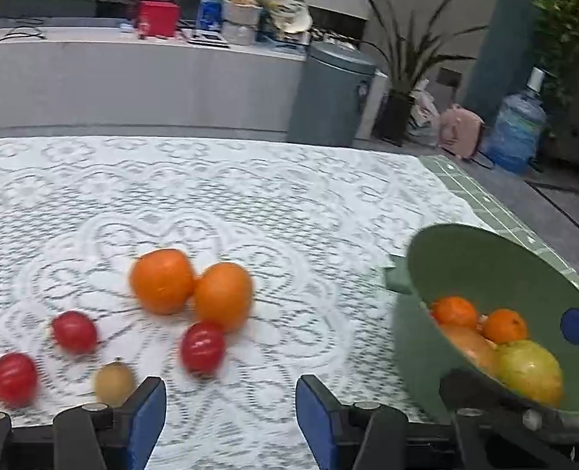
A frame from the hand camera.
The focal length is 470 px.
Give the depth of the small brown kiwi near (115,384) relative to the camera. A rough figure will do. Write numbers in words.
Twenty-four centimetres
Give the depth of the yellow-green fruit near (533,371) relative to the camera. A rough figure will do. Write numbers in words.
Twenty-nine centimetres
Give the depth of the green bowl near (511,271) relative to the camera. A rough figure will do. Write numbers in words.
Forty centimetres
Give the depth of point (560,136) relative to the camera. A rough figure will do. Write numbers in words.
Two hundred forty-eight centimetres
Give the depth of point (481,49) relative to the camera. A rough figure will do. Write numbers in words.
Two hundred twenty-eight centimetres
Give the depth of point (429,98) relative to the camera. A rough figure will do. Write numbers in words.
Two hundred fourteen centimetres
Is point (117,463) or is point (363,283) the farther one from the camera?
Point (363,283)
